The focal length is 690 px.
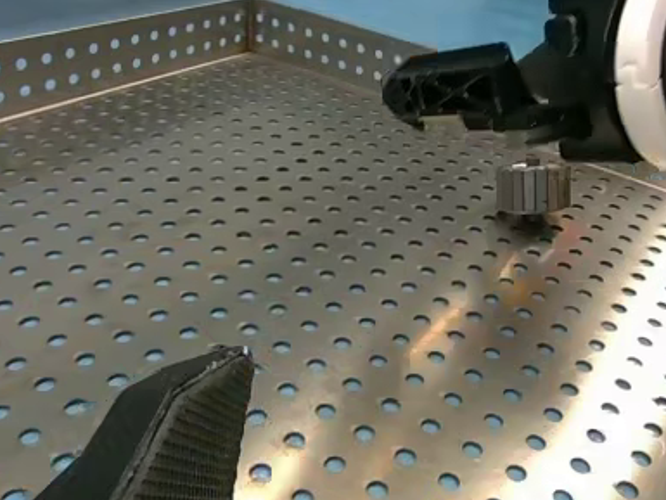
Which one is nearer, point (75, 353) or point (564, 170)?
point (75, 353)

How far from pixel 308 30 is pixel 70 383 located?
312mm

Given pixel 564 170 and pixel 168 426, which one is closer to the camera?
pixel 168 426

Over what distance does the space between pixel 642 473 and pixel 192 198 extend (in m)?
0.218

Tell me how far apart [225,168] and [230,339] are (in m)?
0.126

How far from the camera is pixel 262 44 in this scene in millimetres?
487

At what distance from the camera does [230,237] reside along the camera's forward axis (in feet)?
0.961

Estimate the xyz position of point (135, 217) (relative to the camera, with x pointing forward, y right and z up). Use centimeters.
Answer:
(30.1, -8.3, 1.4)

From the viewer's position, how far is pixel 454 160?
0.371m

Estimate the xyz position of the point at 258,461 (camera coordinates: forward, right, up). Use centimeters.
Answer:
(19.6, -2.1, -6.0)

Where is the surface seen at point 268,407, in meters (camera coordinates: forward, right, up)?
(0.213, -0.019, -0.049)

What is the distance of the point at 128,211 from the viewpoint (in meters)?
0.304

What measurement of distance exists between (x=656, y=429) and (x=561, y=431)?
0.034 meters

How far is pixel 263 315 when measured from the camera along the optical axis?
9.89 inches

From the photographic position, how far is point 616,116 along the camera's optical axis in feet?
0.696

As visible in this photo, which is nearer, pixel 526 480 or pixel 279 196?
pixel 526 480

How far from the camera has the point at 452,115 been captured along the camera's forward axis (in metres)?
0.246

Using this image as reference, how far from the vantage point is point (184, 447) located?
0.266ft

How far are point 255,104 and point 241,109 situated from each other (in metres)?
0.013

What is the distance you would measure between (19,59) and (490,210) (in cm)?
24.9

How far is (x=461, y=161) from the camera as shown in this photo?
370mm

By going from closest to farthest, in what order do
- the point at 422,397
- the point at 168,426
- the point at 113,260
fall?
the point at 168,426 < the point at 422,397 < the point at 113,260

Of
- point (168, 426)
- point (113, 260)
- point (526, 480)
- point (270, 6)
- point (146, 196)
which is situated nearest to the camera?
point (168, 426)
